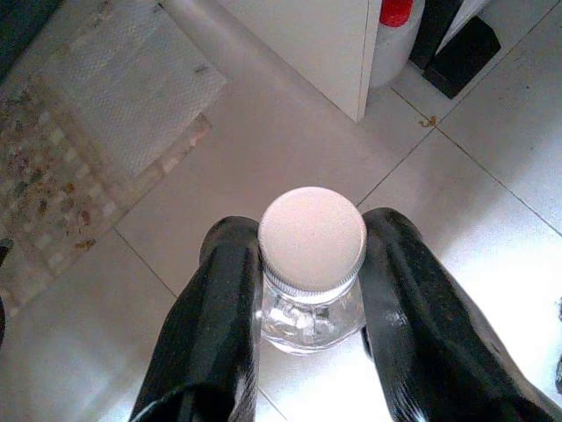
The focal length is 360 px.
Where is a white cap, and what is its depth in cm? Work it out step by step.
Location: (313, 230)
Opposite edges: (312, 187), (312, 303)
Size in pixels = 303 − 187 = 116 px
True size ≈ 2.9 cm
Distance from the camera = focal length × true size ÷ size in pixels = 360 × 2.9 ÷ 116 = 9.0 cm
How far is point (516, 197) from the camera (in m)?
0.618
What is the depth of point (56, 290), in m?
0.794
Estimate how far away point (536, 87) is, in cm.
61.8
